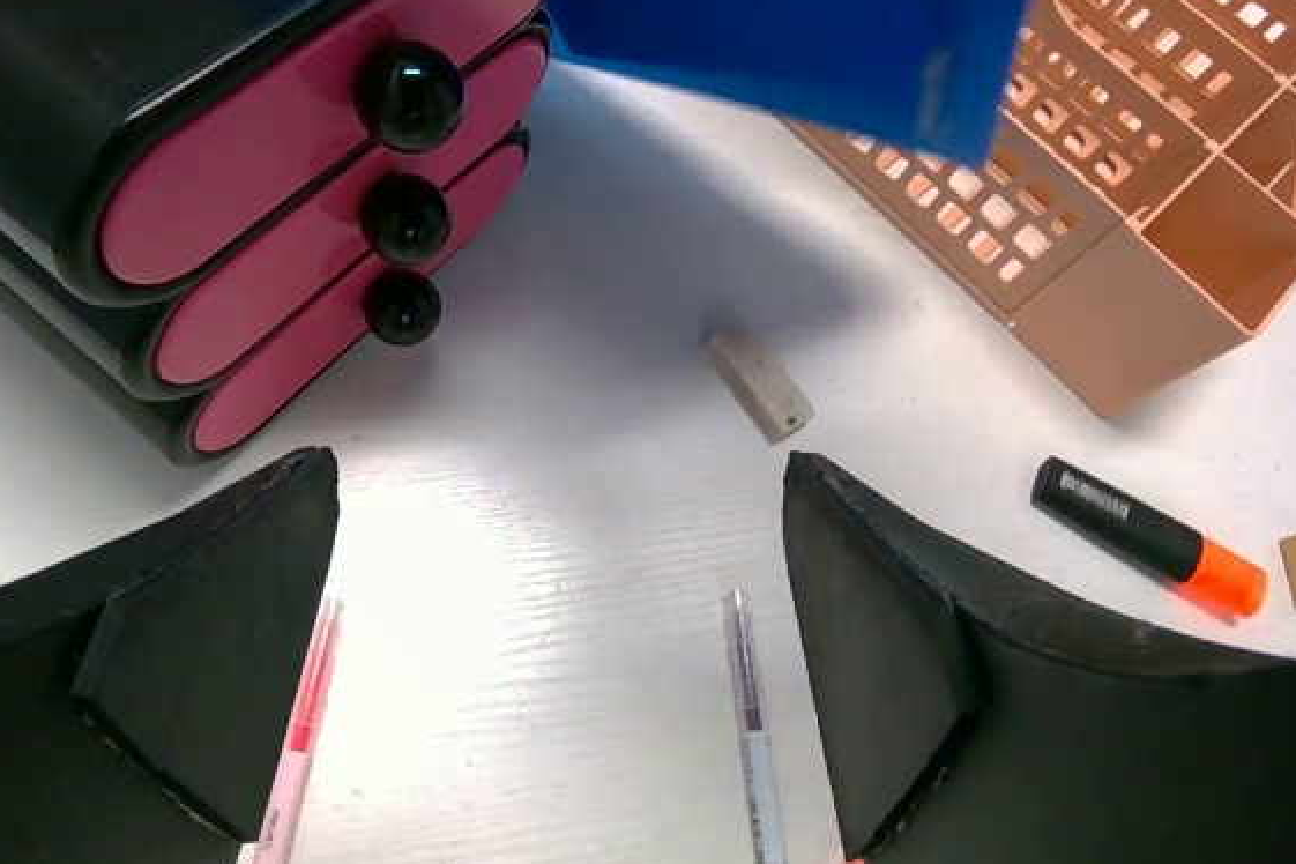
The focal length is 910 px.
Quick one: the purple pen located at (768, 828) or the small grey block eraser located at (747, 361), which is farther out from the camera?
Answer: the small grey block eraser
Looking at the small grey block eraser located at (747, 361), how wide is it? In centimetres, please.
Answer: approx. 2.5 centimetres
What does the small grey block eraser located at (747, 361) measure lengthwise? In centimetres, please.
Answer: approx. 5.3 centimetres
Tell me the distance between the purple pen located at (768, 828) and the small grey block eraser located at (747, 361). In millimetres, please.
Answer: approx. 187 millimetres
